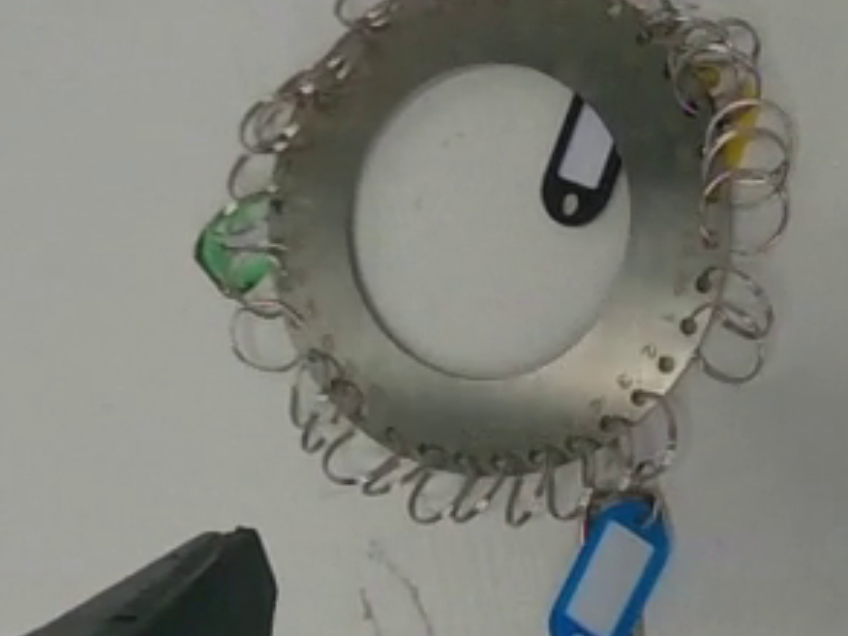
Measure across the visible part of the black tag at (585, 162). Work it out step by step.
Physical size ~ 2.9 cm
Opposite edges: (563, 225), (600, 124)
Size in pixels = sqrt((600 - 563)**2 + (225 - 124)**2) = 108 px
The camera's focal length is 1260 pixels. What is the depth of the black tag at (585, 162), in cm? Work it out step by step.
Distance from the camera = focal length * physical size / size in pixels = 1260 * 2.9 / 108 = 33.8 cm
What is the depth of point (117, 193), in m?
0.40
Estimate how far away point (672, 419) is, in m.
0.33
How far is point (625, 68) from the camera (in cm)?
33.2
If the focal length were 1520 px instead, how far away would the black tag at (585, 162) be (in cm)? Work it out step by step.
Distance from the camera = focal length * physical size / size in pixels = 1520 * 2.9 / 108 = 40.8 cm
